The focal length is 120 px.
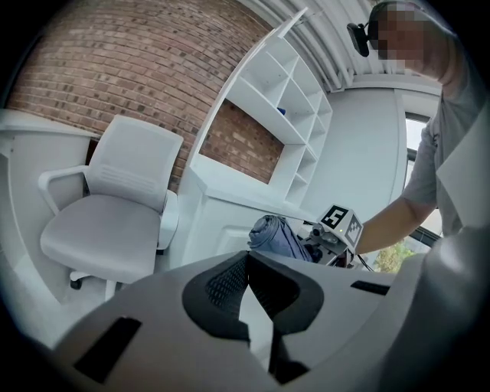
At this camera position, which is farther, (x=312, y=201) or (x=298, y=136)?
(x=312, y=201)

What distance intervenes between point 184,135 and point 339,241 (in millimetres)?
883

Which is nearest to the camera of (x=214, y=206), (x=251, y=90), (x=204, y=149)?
(x=214, y=206)

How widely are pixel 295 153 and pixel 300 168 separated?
27.2cm

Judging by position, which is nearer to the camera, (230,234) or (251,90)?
(230,234)

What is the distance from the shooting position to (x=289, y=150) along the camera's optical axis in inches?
36.71

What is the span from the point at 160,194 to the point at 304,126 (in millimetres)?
1160

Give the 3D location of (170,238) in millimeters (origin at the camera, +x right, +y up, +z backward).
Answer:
(-286, -160, -379)

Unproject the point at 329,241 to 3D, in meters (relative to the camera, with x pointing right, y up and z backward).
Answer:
(0.173, -0.093, -0.203)

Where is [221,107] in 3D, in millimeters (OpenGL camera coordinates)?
(-175, 625, -685)

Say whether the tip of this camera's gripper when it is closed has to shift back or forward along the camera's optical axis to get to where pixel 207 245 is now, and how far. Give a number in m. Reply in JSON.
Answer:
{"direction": "forward", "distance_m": 0.116}

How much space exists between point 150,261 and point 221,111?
93.4cm

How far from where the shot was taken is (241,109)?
76.2 cm

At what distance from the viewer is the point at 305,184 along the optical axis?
3.354 feet

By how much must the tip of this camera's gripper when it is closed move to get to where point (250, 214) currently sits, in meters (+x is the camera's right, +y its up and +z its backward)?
(0.003, 0.012, -0.146)

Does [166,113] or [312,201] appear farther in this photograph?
[312,201]

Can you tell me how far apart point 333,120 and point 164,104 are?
1826 mm

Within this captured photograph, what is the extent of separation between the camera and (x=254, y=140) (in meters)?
0.915

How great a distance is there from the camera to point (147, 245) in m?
0.348

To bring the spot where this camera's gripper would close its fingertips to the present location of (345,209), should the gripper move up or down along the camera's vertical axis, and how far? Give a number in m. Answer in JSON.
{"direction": "up", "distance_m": 0.026}

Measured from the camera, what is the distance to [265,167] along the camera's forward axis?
1.074 metres

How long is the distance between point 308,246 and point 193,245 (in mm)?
260

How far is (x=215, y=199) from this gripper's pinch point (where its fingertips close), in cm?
12.0

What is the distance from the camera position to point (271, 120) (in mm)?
718

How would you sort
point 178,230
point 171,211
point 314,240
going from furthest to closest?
point 171,211
point 178,230
point 314,240

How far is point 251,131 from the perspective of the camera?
873mm

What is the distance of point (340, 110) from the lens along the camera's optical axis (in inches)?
42.50
